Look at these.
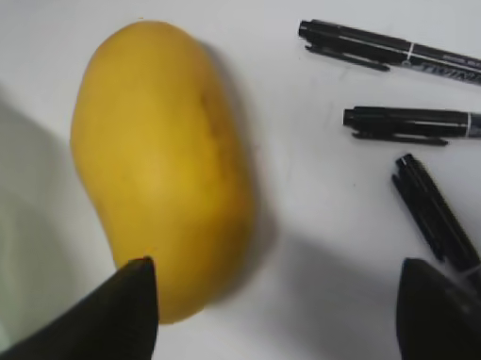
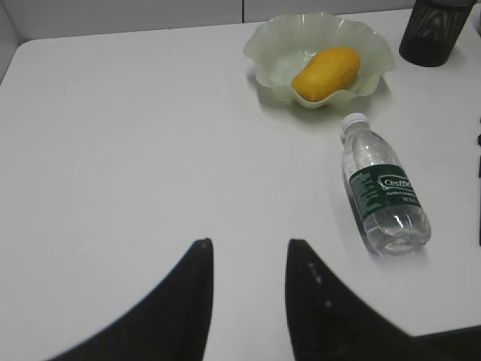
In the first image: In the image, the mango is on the left.
